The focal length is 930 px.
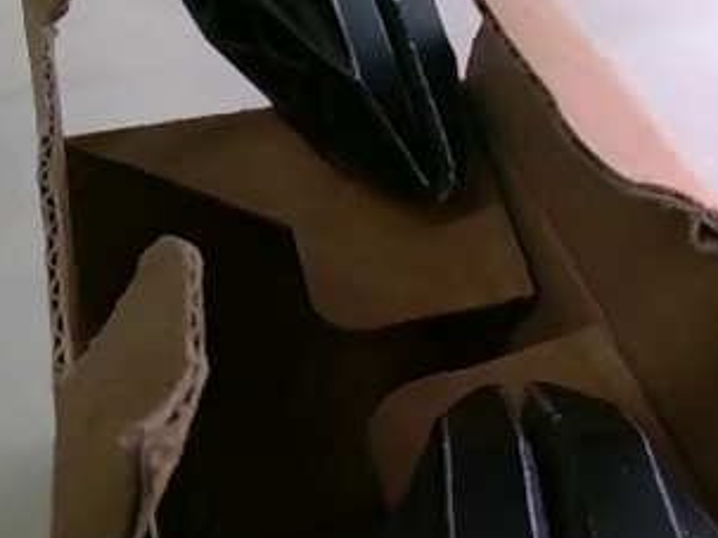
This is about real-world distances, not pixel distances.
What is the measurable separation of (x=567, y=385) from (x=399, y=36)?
53 millimetres

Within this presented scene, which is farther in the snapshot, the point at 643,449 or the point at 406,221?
the point at 406,221

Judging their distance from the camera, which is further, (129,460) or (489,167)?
(489,167)

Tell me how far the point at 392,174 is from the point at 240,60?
0.029m

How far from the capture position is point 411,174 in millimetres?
125

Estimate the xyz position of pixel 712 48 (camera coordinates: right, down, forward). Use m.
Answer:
(0.098, -0.061, 0.257)

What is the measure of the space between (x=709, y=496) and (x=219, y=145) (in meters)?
0.087

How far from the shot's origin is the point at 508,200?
125mm

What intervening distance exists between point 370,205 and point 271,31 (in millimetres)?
27

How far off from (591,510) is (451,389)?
44 millimetres

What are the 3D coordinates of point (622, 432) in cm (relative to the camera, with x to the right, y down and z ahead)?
(2.3, 1.4, 8.0)

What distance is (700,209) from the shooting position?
7.1 cm

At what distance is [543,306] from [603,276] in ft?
0.046

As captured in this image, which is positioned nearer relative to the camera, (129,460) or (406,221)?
(129,460)

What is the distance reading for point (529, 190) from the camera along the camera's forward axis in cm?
12.0

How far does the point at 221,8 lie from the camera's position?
0.137 metres

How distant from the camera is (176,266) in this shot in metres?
0.074

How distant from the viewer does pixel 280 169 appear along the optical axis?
0.136m

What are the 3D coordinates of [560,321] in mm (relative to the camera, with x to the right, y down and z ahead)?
(25, 7, 115)

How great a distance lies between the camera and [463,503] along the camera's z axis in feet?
0.227

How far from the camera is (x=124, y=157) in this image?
141 mm
